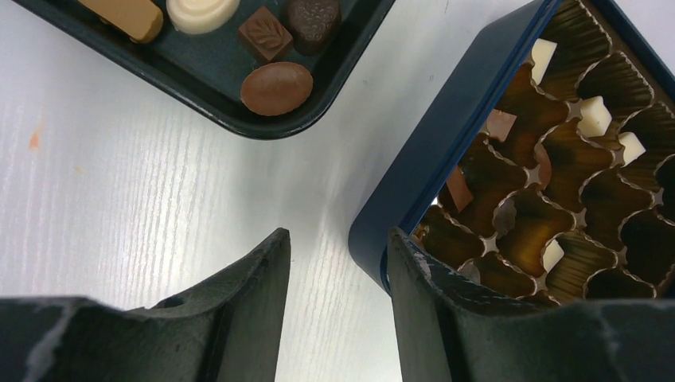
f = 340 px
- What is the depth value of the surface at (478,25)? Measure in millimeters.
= 216
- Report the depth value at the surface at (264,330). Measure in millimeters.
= 97
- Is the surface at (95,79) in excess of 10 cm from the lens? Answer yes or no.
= Yes.
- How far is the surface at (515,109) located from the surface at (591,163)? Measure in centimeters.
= 5.7
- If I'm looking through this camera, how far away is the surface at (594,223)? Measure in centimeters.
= 22.2
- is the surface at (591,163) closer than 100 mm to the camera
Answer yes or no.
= No.
